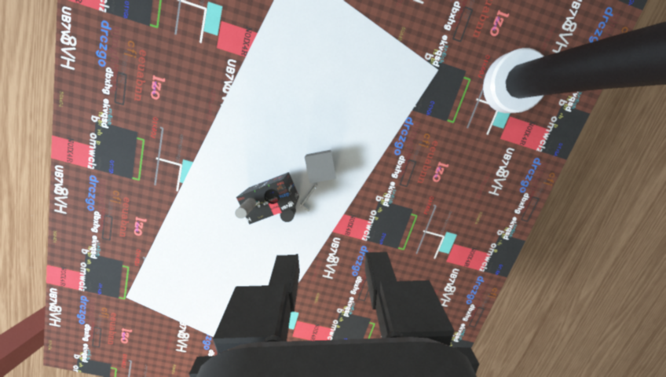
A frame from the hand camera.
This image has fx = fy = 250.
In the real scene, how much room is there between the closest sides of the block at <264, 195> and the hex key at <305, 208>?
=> Around 9 millimetres
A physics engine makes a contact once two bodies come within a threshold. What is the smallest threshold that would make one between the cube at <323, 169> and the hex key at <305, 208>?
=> Around 9 millimetres
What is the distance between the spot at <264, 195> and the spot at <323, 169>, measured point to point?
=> Around 94 millimetres
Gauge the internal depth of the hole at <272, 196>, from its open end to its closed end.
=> Around 9 millimetres
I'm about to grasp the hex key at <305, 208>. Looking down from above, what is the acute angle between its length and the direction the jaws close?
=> Around 53 degrees
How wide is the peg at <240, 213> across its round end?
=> Around 15 millimetres
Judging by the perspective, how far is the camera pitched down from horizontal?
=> Around 76 degrees
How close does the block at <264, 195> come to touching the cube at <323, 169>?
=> Around 30 millimetres
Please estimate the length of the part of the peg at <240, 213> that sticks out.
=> Around 47 millimetres
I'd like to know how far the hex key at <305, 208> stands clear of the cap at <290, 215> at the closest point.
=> Around 8 millimetres
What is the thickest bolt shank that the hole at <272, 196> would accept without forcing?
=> Around 23 millimetres
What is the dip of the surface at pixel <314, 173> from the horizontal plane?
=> Around 0 degrees
